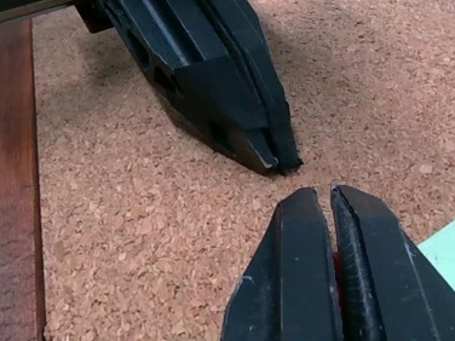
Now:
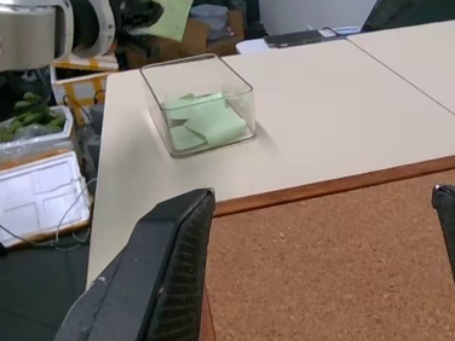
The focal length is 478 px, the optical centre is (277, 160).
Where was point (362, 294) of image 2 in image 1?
[310, 51]
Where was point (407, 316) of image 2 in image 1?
[392, 71]
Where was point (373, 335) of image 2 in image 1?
[334, 105]
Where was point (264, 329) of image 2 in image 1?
[132, 119]
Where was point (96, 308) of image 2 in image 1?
on the gripper
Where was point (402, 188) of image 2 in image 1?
out of view
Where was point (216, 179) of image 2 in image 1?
out of view
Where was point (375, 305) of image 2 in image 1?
[335, 62]
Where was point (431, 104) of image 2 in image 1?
out of view
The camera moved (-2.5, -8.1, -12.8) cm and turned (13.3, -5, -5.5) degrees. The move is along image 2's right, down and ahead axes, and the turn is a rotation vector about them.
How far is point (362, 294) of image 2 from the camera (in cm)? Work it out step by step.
In image 1: (310, 51)
Lens distortion: small
Corrected for the turn = (310, 51) rotated by (-13.3, 5, 5.5) degrees = (356, 169)
Shift in y = 169 - 294 = -125 px
Pixels from centre = 169 - 160 = 9 px
Depth = (focal length * move down - pixels from centre * move ahead) / shift = (478 * (-8.1) - 9 * (-12.8)) / (-125) = (-3871.8 - (-115.2)) / (-125) = -3756.6 / (-125) = 30.1 cm
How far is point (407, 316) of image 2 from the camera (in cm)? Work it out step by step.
In image 1: (392, 71)
Lens distortion: small
Corrected for the turn = (392, 71) rotated by (-13.3, 5, 5.5) degrees = (438, 196)
Shift in y = 196 - 316 = -120 px
Pixels from centre = 196 - 160 = 36 px
Depth = (focal length * move down - pixels from centre * move ahead) / shift = (478 * (-8.1) - 36 * (-12.8)) / (-120) = (-3871.8 - (-460.8)) / (-120) = -3411 / (-120) = 28.4 cm
